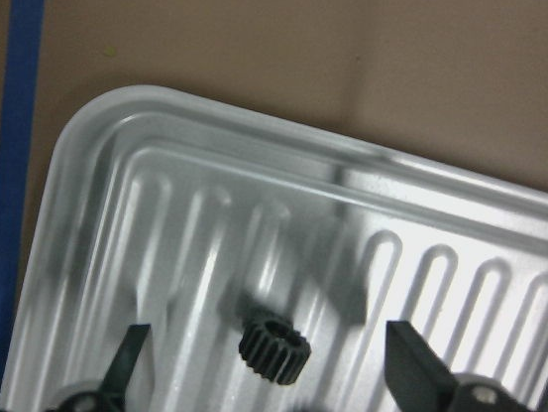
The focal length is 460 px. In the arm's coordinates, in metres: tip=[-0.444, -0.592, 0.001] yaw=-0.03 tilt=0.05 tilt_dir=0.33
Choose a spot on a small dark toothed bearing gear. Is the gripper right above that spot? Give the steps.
Small dark toothed bearing gear: pixel (274, 349)
Spot straight below the gripper: (266, 339)
Offset right in the image ≈ 0.000 m
Offset up in the image ≈ 0.006 m (measured parallel to the ground, though from here the point appears below the landing spot)
Image right, in the arm's axes = (cos(yaw), sin(yaw)) = (cos(-0.03), sin(-0.03)) = (1.000, -0.030)
Image up, in the arm's axes = (-sin(yaw), cos(yaw)) = (0.030, 1.000)
Move = offset right * image right + offset up * image up = 0.000 * (1.000, -0.030) + 0.006 * (0.030, 1.000) = (0.000, 0.006) m
Goal = tip + move = (-0.444, -0.592) + (0.000, 0.006) = (-0.444, -0.586) m
Length of the move = sqrt(0.000^2 + 0.006^2) = 0.006 m
Lined up (within 0.02 m)? 0.006 < 0.02, so yes
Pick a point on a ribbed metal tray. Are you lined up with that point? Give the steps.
Ribbed metal tray: pixel (192, 208)
Spot straight below the gripper: (266, 339)
Offset right in the image ≈ -0.024 m
Offset up in the image ≈ 0.047 m
Image right, in the arm's axes = (cos(yaw), sin(yaw)) = (cos(-0.03), sin(-0.03)) = (1.000, -0.030)
Image up, in the arm's axes = (-sin(yaw), cos(yaw)) = (0.030, 1.000)
Move = offset right * image right + offset up * image up = -0.024 * (1.000, -0.030) + 0.047 * (0.030, 1.000) = (-0.023, 0.048) m
Goal = tip + move = (-0.444, -0.592) + (-0.023, 0.048) = (-0.467, -0.544) m
Length of the move = sqrt((-0.023)^2 + 0.048^2) = 0.053 m
Lined up (within 0.02 m)? 0.053 >= 0.02, so no
